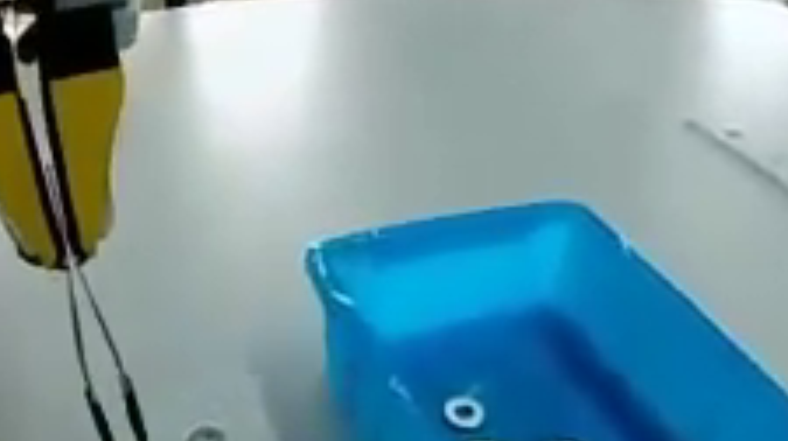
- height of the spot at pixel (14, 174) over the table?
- about 12.2 centimeters
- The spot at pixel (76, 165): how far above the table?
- about 12.0 centimeters
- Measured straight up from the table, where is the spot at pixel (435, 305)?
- about 1.7 centimeters
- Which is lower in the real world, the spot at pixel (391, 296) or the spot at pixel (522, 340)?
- the spot at pixel (522, 340)
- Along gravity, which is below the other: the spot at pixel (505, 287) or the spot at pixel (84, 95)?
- the spot at pixel (505, 287)
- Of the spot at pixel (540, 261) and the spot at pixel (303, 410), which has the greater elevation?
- the spot at pixel (540, 261)
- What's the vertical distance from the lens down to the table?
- about 19.7 centimeters
